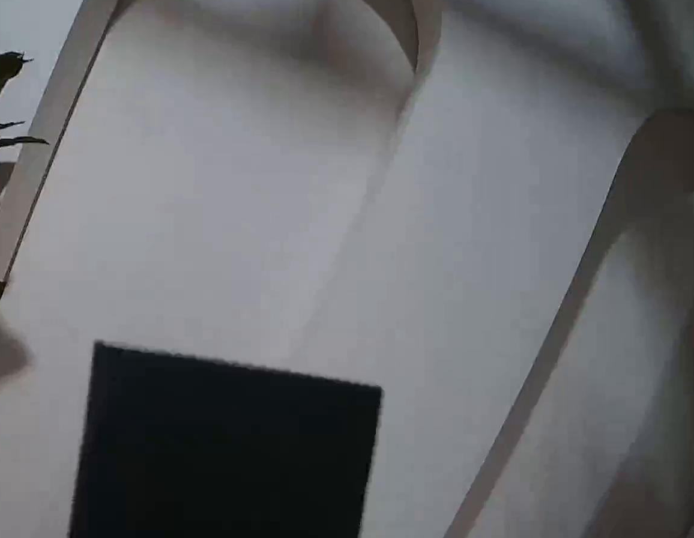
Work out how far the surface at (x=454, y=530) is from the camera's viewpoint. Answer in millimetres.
1578 mm.

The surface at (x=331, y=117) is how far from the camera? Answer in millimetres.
1587 mm.

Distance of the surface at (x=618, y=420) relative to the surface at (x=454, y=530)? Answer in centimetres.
54.4 cm.

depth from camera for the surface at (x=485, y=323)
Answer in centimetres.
142.9 cm.

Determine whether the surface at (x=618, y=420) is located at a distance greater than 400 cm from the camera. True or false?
False.

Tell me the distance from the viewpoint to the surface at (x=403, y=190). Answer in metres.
1.413 m.

